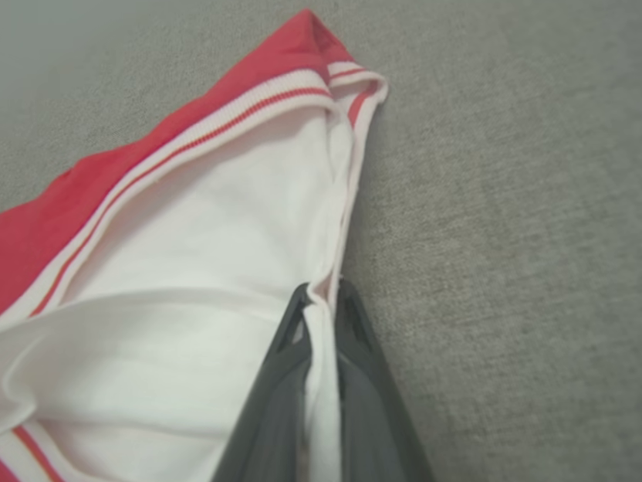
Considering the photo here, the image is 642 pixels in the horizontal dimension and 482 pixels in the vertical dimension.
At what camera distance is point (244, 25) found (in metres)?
0.181

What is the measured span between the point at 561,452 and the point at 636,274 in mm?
36

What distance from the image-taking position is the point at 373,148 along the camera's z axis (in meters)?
0.111

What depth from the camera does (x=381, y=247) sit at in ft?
0.317

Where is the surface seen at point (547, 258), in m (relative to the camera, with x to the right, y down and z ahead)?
(0.048, 0.004, 0.080)

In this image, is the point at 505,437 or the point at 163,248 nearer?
the point at 505,437

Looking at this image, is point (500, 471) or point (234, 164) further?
point (234, 164)

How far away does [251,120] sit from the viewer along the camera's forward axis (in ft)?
0.327

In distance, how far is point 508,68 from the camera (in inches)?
4.23

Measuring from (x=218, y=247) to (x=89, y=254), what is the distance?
41 millimetres

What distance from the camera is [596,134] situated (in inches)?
3.47

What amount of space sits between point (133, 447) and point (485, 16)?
164mm

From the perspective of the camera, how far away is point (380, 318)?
0.091 meters

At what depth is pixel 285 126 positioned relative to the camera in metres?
0.104

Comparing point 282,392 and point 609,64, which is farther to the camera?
point 609,64

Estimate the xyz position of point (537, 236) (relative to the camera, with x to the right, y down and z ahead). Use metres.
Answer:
(0.047, -0.001, 0.083)

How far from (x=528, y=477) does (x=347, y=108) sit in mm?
98

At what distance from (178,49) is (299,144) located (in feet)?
0.460

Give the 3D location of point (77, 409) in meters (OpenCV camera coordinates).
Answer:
(-0.065, 0.045, 0.101)

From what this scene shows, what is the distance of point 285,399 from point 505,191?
0.068m

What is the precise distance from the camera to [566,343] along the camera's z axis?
0.073m
